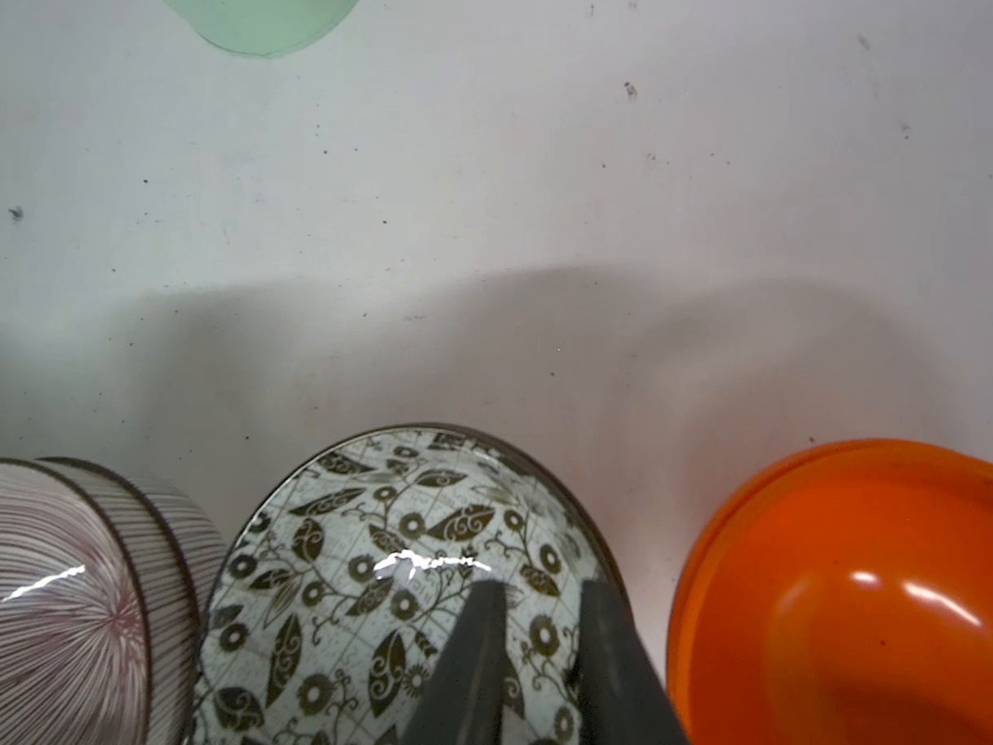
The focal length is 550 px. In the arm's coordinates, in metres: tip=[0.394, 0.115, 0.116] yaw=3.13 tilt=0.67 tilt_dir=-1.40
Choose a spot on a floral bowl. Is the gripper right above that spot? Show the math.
Floral bowl: pixel (339, 601)
Spot straight below the gripper: (534, 612)
Error right in the image: about -0.075 m
Error up in the image: about -0.024 m, ignoring height (the point only appears above the landing spot because of the viewpoint)
Image right, in the arm's axes = (cos(yaw), sin(yaw)) = (cos(3.13), sin(3.13)) = (-1.000, 0.012)
Image up, in the arm's axes = (-sin(yaw), cos(yaw)) = (-0.012, -1.000)
Move = error right * image right + error up * image up = -0.075 * (-1.000, 0.012) + (-0.024) * (-0.012, -1.000) = (0.075, 0.023) m
Goal = tip + move = (0.394, 0.115) + (0.075, 0.023) = (0.469, 0.138) m
Distance to move = sqrt(0.075^2 + 0.023^2) = 0.078 m
Lined up (within 0.02 m)? 0.078 >= 0.02, so no
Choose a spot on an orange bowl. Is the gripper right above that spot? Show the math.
Orange bowl: pixel (930, 617)
Spot straight below the gripper: (534, 612)
Error right in the image: about 0.104 m
Error up in the image: about -0.022 m
Image right, in the arm's axes = (cos(yaw), sin(yaw)) = (cos(3.13), sin(3.13)) = (-1.000, 0.012)
Image up, in the arm's axes = (-sin(yaw), cos(yaw)) = (-0.012, -1.000)
Move = error right * image right + error up * image up = 0.104 * (-1.000, 0.012) + (-0.022) * (-0.012, -1.000) = (-0.104, 0.023) m
Goal = tip + move = (0.394, 0.115) + (-0.104, 0.023) = (0.290, 0.138) m
Distance to move = sqrt((-0.104)^2 + 0.023^2) = 0.107 m
Lined up (within 0.02 m)? 0.107 >= 0.02, so no
